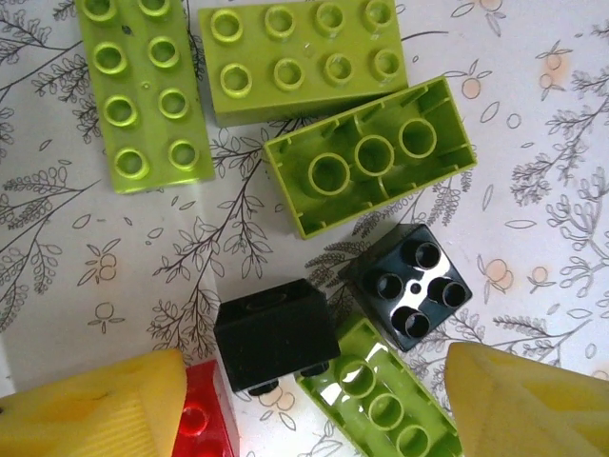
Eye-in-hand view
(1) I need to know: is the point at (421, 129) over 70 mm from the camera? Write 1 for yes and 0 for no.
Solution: 1
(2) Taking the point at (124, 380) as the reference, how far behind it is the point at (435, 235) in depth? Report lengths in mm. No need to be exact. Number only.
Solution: 69
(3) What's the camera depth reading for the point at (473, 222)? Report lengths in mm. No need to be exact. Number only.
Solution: 146
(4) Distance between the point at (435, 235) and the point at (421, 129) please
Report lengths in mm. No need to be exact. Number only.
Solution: 43
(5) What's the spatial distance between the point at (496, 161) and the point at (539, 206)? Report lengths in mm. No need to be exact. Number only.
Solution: 27
